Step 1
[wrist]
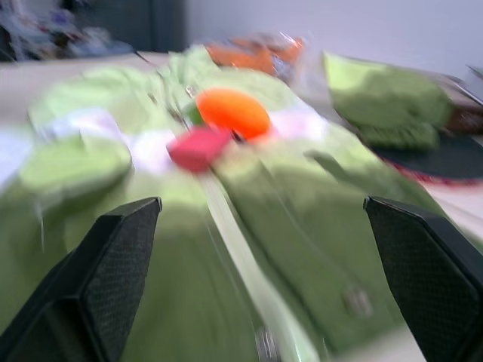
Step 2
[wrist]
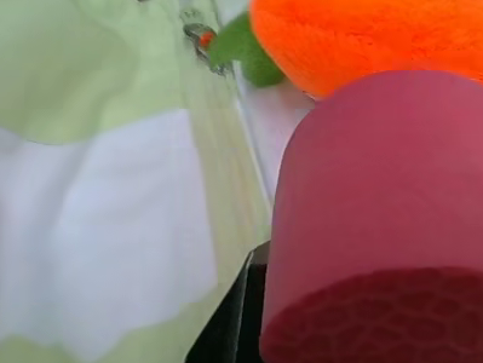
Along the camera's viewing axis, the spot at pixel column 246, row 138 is 17.6 centimetres out.
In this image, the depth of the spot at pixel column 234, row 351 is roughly 6.1 centimetres.
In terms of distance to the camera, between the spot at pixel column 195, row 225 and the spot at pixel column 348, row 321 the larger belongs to the spot at pixel column 195, row 225.
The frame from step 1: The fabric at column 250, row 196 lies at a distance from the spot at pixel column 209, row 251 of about 6.7 centimetres.
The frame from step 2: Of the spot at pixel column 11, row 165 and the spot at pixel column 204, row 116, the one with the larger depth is the spot at pixel column 204, row 116.
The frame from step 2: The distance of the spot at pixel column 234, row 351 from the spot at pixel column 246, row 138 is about 12.1 centimetres.
